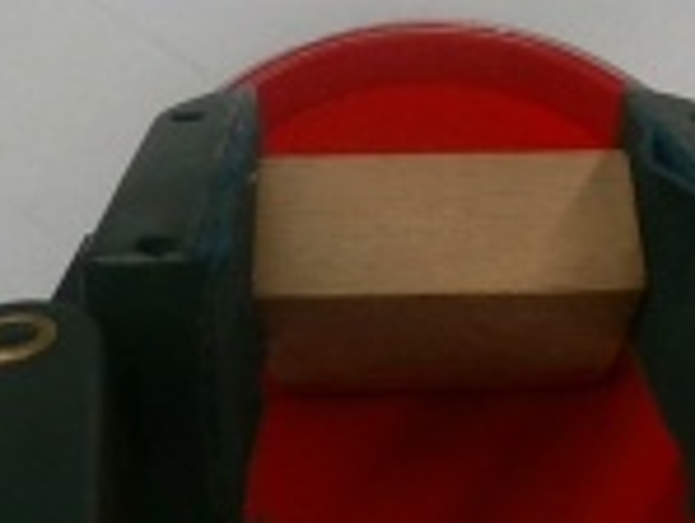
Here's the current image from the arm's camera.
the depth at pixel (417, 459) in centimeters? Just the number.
10.7
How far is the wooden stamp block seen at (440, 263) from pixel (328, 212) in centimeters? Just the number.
1.1
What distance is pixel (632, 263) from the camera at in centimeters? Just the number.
8.5
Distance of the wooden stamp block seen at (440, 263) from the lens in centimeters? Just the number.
8.5
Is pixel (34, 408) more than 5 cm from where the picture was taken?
Yes
